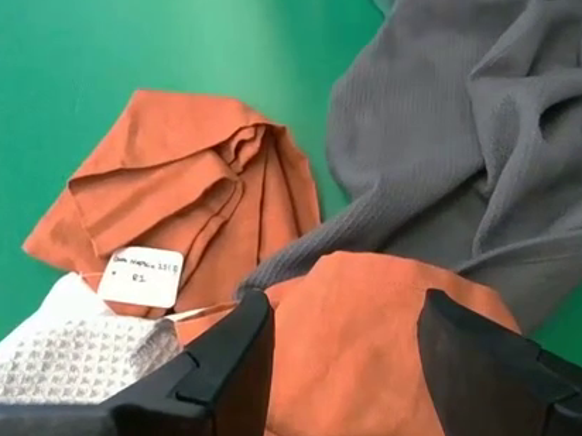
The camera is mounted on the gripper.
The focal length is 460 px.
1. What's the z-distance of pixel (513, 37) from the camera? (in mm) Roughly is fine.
301
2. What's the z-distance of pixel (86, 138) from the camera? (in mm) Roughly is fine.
356
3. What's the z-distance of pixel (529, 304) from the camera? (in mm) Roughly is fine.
245
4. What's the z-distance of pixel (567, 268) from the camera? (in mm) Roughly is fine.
244
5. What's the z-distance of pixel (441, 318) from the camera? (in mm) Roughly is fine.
88
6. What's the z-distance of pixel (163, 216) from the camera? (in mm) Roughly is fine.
293
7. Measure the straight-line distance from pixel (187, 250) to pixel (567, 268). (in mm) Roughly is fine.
221
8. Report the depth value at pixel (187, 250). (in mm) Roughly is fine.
289
